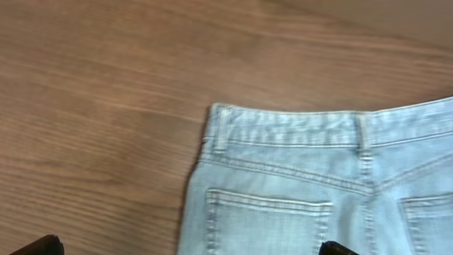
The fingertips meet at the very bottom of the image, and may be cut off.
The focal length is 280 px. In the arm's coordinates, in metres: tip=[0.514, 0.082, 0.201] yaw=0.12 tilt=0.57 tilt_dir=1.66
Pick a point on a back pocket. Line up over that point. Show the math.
Back pocket: pixel (266, 230)
Going straight down, the gripper lands at: (188, 204)
Error right in the picture ≈ 0.085 m
Error up in the picture ≈ -0.027 m
Picture right, in the arm's axes = (cos(yaw), sin(yaw)) = (cos(0.12), sin(0.12)) = (0.993, 0.120)
Picture up, in the arm's axes = (-sin(yaw), cos(yaw)) = (-0.120, 0.993)
Move = error right × picture right + error up × picture up = 0.085 × (0.993, 0.120) + (-0.027) × (-0.120, 0.993) = (0.088, -0.017) m
Target = tip + move = (0.514, 0.082) + (0.088, -0.017) = (0.602, 0.065) m
Length of the move = √(0.088² + (-0.017)²) = 0.090 m
Already lined up (within 0.02 m)? 0.090 ≥ 0.02, so no
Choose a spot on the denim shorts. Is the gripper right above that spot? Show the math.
Denim shorts: pixel (346, 177)
Going straight down, the gripper lands at: (188, 204)
Error right in the picture ≈ 0.177 m
Error up in the picture ≈ 0.030 m
Picture right, in the arm's axes = (cos(yaw), sin(yaw)) = (cos(0.12), sin(0.12)) = (0.993, 0.120)
Picture up, in the arm's axes = (-sin(yaw), cos(yaw)) = (-0.120, 0.993)
Move = error right × picture right + error up × picture up = 0.177 × (0.993, 0.120) + 0.030 × (-0.120, 0.993) = (0.172, 0.051) m
Target = tip + move = (0.514, 0.082) + (0.172, 0.051) = (0.686, 0.133) m
Length of the move = √(0.172² + 0.051²) = 0.179 m
Lined up (within 0.02 m)? 0.179 ≥ 0.02, so no
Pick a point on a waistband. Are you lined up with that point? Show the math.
Waistband: pixel (432, 118)
Going straight down, the gripper lands at: (188, 204)
Error right in the picture ≈ 0.281 m
Error up in the picture ≈ 0.099 m
Picture right, in the arm's axes = (cos(yaw), sin(yaw)) = (cos(0.12), sin(0.12)) = (0.993, 0.120)
Picture up, in the arm's axes = (-sin(yaw), cos(yaw)) = (-0.120, 0.993)
Move = error right × picture right + error up × picture up = 0.281 × (0.993, 0.120) + 0.099 × (-0.120, 0.993) = (0.267, 0.132) m
Target = tip + move = (0.514, 0.082) + (0.267, 0.132) = (0.781, 0.214) m
Length of the move = √(0.267² + 0.132²) = 0.298 m
Lined up (within 0.02 m)? 0.298 ≥ 0.02, so no
